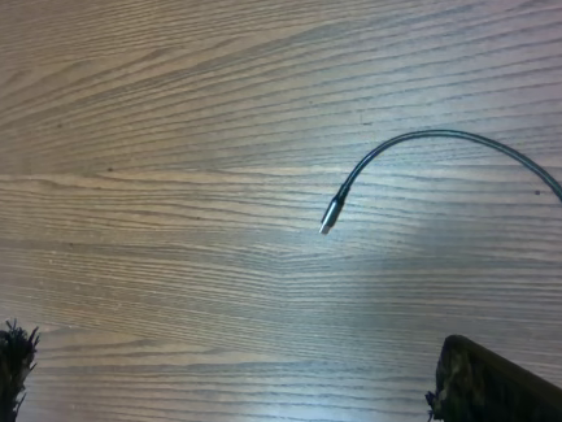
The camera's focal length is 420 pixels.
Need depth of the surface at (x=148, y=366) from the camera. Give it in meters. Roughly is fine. 0.40 meters
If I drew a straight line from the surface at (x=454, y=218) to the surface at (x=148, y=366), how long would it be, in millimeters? 305 millimeters
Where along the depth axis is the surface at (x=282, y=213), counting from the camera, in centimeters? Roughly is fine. 37 centimeters
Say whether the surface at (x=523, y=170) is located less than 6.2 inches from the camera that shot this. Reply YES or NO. NO
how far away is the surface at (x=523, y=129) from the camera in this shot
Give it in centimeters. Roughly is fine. 32 centimeters
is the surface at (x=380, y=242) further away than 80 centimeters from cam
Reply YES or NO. NO
